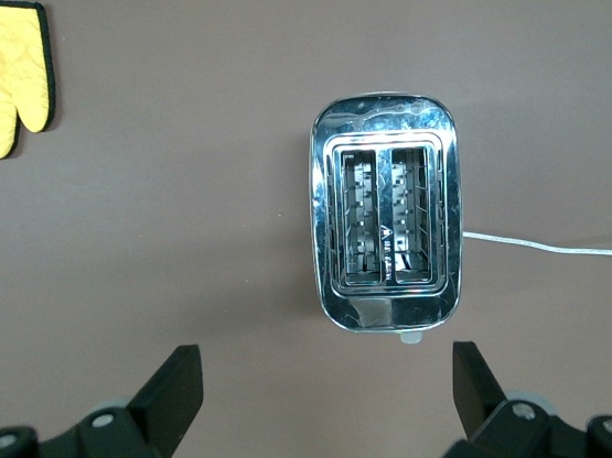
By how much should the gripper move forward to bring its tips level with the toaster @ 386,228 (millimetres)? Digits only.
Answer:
270
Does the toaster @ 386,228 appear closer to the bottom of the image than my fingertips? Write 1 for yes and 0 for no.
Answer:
0
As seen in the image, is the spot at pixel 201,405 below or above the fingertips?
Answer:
below
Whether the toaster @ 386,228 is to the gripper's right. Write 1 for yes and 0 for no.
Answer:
1
